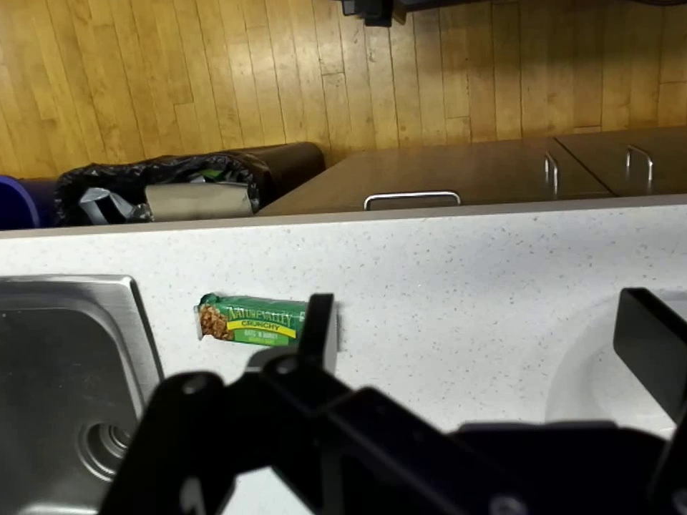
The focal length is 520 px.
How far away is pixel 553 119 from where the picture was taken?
3.842 feet

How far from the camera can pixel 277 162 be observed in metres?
0.99

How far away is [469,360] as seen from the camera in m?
0.47

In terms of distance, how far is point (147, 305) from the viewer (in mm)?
536

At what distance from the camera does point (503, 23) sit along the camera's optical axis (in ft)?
3.73

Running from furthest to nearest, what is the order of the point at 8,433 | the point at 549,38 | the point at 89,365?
the point at 549,38
the point at 8,433
the point at 89,365

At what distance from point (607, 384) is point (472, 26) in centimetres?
95.6

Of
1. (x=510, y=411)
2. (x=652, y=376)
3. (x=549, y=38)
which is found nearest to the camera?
(x=652, y=376)

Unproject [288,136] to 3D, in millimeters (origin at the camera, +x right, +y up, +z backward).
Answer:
(-141, 312, -1351)

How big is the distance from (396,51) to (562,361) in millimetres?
991

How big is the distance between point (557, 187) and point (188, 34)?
1067mm

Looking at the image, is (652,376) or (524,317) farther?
(524,317)

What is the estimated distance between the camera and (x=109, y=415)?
78.8 cm

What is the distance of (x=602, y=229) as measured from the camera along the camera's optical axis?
1.314ft

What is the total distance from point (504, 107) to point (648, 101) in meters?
0.31

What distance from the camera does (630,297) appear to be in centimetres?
14.7

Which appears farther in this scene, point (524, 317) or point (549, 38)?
point (549, 38)

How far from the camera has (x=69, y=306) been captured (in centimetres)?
56.3

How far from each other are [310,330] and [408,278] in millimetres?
328

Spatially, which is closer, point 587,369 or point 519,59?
point 587,369

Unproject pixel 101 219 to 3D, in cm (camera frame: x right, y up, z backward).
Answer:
(-45.3, 7.1, -101.8)

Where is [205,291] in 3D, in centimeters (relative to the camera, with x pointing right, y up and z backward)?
(-13.2, -3.3, -51.3)

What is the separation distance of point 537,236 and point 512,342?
0.324ft
